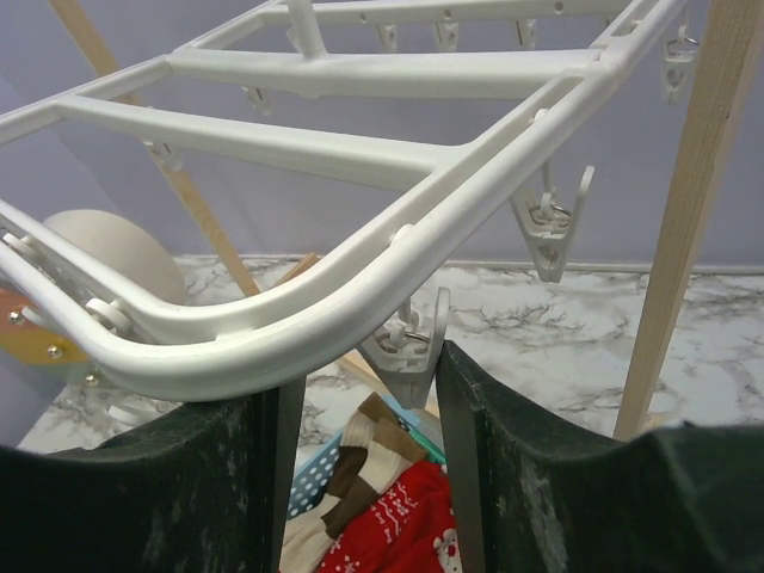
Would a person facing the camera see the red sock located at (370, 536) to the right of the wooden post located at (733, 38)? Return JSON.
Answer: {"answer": "yes"}
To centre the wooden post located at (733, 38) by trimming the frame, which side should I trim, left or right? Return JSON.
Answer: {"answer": "left"}
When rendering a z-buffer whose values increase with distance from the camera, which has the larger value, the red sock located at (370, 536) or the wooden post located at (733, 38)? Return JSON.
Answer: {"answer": "the red sock"}
